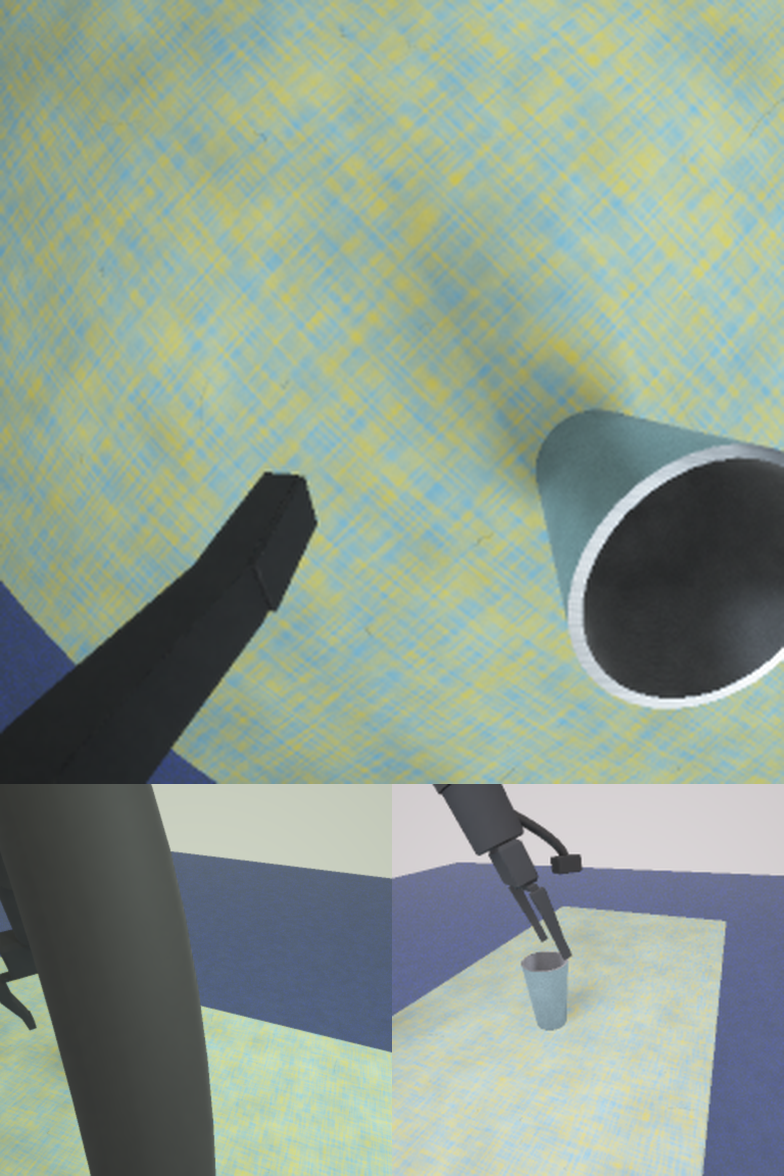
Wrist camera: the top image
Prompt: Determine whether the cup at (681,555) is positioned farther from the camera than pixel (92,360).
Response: no

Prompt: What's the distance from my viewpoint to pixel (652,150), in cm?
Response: The camera is 19.0 centimetres from pixel (652,150).

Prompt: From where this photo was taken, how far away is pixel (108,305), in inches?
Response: It's roughly 8.7 inches from the lens.

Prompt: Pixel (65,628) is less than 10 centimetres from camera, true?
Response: no

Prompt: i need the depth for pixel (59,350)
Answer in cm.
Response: Close to 22.6 centimetres.

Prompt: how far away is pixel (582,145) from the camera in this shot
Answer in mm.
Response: 193 millimetres or so.

